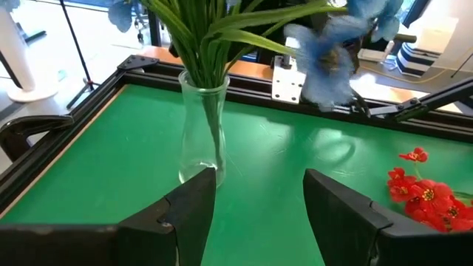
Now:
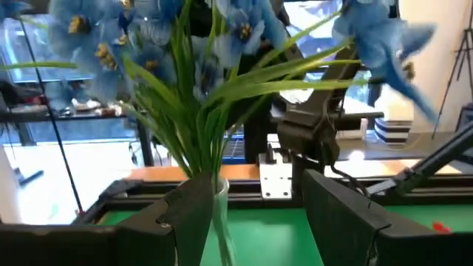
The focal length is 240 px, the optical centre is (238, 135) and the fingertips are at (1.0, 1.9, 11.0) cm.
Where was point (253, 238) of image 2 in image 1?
[256, 131]
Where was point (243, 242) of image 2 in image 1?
[247, 132]
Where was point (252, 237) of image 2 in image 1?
[255, 130]
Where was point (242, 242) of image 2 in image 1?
[246, 132]
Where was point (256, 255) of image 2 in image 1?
[257, 144]
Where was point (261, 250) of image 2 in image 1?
[262, 140]
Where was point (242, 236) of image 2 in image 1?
[247, 126]
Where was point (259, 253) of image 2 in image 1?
[260, 142]
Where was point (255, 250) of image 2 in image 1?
[256, 141]
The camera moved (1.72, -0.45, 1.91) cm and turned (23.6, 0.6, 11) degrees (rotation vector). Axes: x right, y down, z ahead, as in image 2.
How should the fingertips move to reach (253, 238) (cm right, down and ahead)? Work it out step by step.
Match in image 1: (256, 131)
Lens distortion: small, but there's too little parallax to triangulate reliably
Depth ≈ 34.0 cm
Right of the camera = (x − centre x) × depth ÷ focal length = (253 − 238) × 34.0 ÷ 240 = 2.1 cm
Down from the camera = (y − centre y) × depth ÷ focal length = (238 − 135) × 34.0 ÷ 240 = 14.6 cm
From the fingertips = (right, down, depth) − fingertips = (2.1, 14.6, 34.0) − (1.0, 1.9, 11.0) = (1.1, 12.7, 23.0) cm
Between the fingers? no
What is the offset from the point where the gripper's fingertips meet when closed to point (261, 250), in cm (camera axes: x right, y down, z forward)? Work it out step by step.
Match in image 1: (262, 140)
Lens distortion: small, but there's too little parallax to triangulate reliably
Depth ≈ 31.9 cm
Right of the camera = (x − centre x) × depth ÷ focal length = (261 − 238) × 31.9 ÷ 240 = 3.1 cm
Down from the camera = (y − centre y) × depth ÷ focal length = (250 − 135) × 31.9 ÷ 240 = 15.3 cm
From the fingertips = (right, down, depth) − fingertips = (3.1, 15.3, 31.9) − (1.0, 1.9, 11.0) = (2.1, 13.4, 20.9) cm
Between the fingers? no
